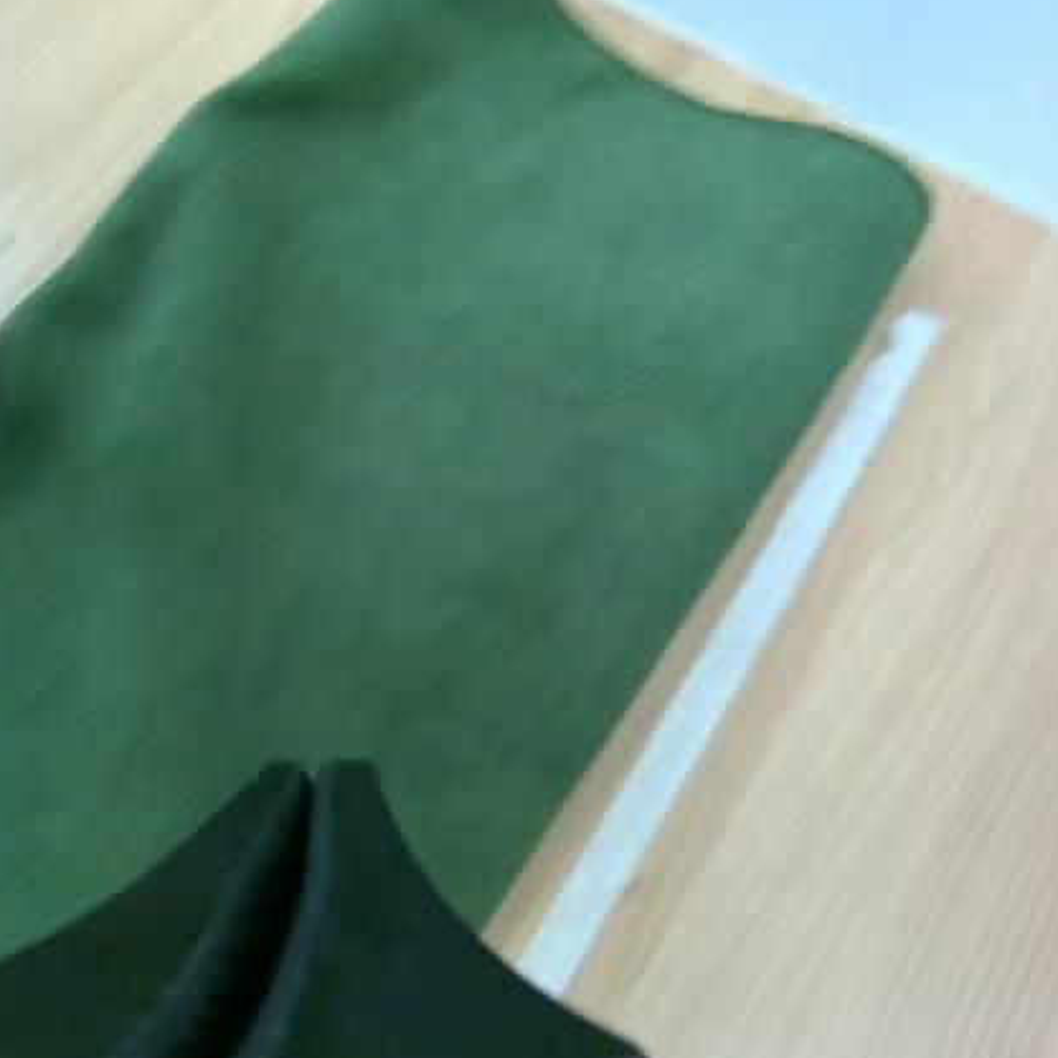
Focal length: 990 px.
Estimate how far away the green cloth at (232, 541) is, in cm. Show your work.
Real size ~ 19.1 cm
Opposite edges: (15, 312), (528, 854)
Size in pixels = sqrt((528 - 15)**2 + (854 - 312)**2) = 746 px
Distance from the camera = focal length * real size / size in pixels = 990 * 19.1 / 746 = 25.3 cm
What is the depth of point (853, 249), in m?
0.279
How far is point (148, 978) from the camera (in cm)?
6.5
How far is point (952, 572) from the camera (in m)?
0.261
